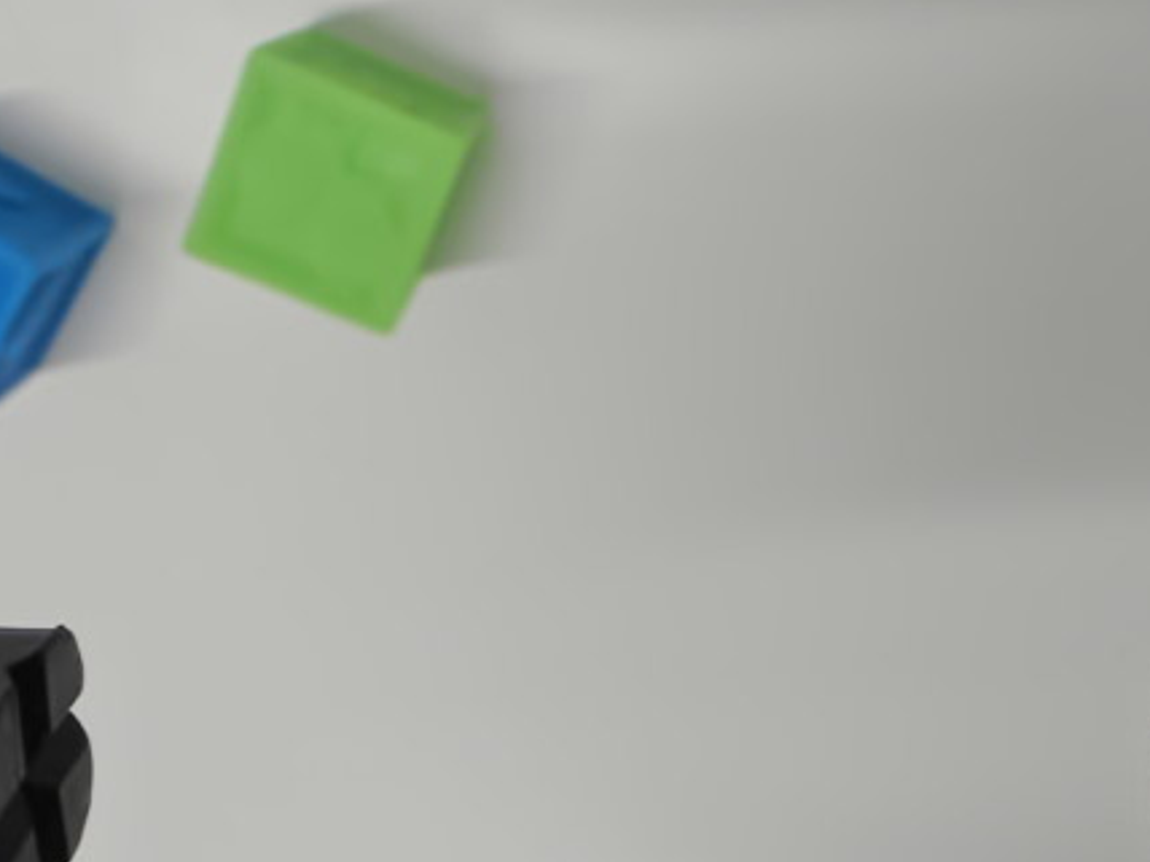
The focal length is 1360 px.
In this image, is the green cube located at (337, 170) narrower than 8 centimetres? yes
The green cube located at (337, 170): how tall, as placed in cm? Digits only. 5.3
